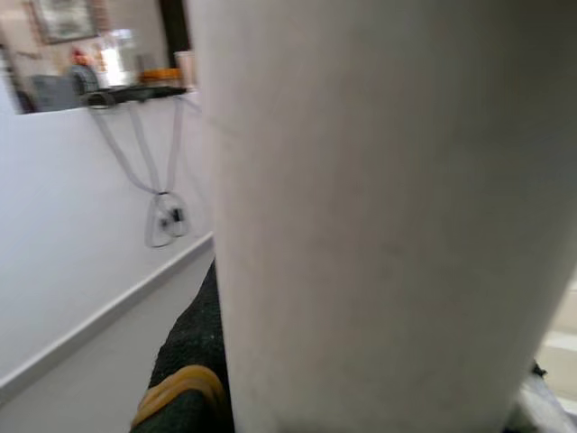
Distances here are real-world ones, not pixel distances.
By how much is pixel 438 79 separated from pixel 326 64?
0.014 metres

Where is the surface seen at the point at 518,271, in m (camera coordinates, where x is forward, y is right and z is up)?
(0.053, 0.033, -0.008)

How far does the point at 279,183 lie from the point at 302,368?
0.104 feet

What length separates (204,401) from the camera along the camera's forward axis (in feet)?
0.207

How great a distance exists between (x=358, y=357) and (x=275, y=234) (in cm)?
2.4

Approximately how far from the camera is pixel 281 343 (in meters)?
0.062

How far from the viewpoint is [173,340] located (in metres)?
0.072

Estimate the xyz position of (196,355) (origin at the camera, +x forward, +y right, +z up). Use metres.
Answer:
(0.069, -0.018, -0.027)

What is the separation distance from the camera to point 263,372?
0.213 feet

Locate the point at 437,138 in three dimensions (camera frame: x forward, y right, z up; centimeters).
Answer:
(4.8, 1.9, 1.0)

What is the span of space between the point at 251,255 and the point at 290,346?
0.055 ft

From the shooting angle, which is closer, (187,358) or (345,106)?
(345,106)

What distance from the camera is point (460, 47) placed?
0.045 m

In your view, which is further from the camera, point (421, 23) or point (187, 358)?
point (187, 358)

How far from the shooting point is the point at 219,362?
7.0 cm

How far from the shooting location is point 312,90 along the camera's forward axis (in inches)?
1.91

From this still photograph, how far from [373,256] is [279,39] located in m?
0.033

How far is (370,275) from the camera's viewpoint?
5.4cm

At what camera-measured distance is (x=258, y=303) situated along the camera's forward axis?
0.204 feet
